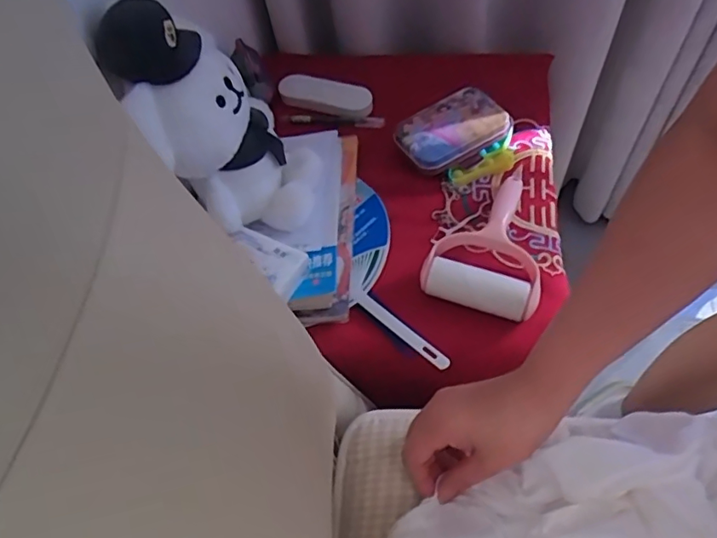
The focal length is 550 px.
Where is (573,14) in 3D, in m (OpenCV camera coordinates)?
(0.306, -0.362, 0.788)

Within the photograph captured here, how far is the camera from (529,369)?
1.331 ft

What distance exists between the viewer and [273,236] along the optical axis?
59.8cm

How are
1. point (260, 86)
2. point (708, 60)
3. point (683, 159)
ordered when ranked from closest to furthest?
point (683, 159), point (260, 86), point (708, 60)

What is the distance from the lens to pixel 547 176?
2.226ft

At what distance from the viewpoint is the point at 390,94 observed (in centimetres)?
76.0

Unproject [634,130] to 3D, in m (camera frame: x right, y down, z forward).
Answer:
(0.488, -0.244, 0.978)

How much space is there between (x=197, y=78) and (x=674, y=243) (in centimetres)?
39.5

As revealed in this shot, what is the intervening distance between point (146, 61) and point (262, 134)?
13.0 centimetres

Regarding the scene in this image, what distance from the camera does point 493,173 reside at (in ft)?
2.22

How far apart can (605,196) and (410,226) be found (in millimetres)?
650

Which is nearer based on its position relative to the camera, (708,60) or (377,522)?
(377,522)

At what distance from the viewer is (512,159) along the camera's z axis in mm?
688

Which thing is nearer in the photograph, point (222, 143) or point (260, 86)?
point (222, 143)

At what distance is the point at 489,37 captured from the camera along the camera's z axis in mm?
851

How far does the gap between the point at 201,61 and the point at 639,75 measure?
72.3 centimetres

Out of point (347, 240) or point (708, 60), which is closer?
point (347, 240)

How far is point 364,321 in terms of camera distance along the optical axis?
582 millimetres

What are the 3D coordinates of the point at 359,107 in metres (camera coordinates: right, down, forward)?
(0.002, -0.218, 0.748)

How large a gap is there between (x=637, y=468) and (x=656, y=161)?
20.2 cm

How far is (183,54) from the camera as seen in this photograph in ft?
1.57

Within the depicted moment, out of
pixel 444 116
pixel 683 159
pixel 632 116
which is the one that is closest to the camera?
pixel 683 159

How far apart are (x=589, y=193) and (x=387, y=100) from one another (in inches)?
23.09
